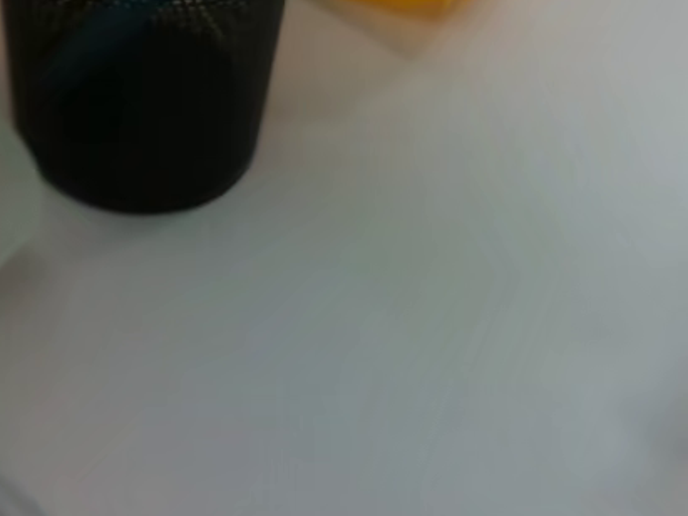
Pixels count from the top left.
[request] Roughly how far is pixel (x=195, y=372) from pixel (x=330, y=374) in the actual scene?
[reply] 4.1 cm
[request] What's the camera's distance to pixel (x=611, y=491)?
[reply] 30.6 cm
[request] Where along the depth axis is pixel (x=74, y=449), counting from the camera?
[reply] 28.1 cm
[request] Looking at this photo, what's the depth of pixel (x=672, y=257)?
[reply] 35.6 cm
